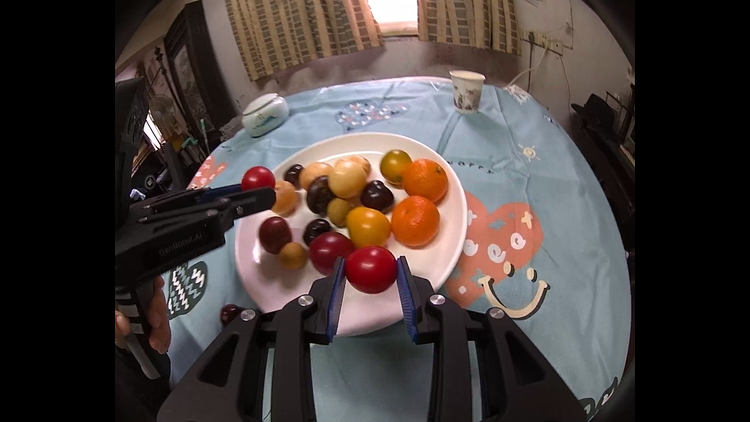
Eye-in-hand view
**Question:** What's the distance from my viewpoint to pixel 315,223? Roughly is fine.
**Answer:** It's 0.19 metres away.

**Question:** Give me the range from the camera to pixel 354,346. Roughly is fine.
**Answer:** Around 0.14 metres.

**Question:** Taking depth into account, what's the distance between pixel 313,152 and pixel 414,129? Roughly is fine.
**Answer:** Just about 0.17 metres.

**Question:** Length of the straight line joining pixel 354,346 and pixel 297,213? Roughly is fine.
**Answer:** I get 0.17 metres.

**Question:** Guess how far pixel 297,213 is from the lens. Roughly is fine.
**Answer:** 0.24 metres from the camera.

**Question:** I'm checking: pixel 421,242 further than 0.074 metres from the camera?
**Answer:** yes

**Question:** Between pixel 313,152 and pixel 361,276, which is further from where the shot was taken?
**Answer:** Pixel 313,152 is the farther one.

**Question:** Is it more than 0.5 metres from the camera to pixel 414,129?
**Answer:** no

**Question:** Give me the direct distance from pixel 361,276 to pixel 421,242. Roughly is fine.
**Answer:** Somewhere around 0.08 metres.

